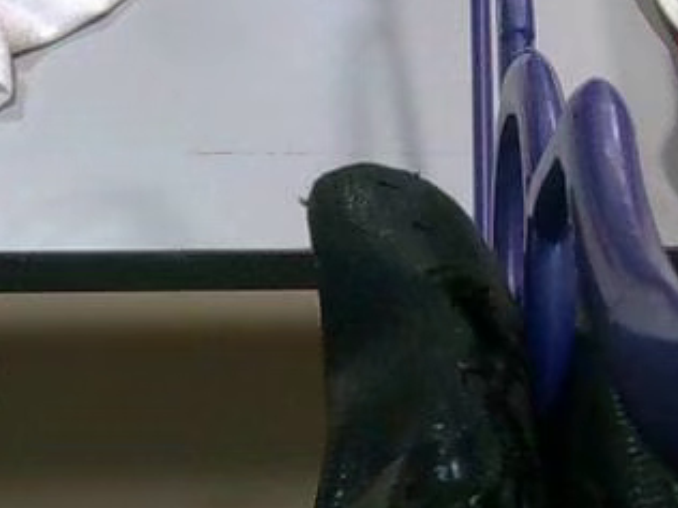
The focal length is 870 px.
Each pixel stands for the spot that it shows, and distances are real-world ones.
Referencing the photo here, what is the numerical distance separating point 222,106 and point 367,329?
0.227 m

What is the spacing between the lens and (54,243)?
0.807 feet

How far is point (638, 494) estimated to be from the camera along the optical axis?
60 mm

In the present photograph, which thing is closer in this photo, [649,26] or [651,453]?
[651,453]

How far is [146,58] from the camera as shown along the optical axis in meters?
0.307

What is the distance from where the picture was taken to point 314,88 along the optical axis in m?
0.296

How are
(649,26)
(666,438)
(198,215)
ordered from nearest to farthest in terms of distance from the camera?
(666,438)
(198,215)
(649,26)

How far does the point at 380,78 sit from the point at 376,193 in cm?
22.4

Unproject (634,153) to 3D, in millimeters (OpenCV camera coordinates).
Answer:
(26, -9, 72)

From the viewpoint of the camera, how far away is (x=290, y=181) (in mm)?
262

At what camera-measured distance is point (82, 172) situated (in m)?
0.266

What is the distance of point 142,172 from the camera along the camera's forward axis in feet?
0.873

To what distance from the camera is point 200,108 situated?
288 millimetres

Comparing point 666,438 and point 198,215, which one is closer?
point 666,438

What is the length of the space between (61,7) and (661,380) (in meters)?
0.301

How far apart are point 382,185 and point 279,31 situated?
9.91 inches

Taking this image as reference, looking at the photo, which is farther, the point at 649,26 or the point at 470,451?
the point at 649,26

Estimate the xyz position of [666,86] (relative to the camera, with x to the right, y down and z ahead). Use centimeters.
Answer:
(11.7, -6.0, 29.5)

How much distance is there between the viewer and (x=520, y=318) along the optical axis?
3.00 inches

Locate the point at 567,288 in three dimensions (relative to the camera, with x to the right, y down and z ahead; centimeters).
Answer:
(2.1, 0.3, 7.7)

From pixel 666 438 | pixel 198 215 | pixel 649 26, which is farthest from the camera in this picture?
pixel 649 26
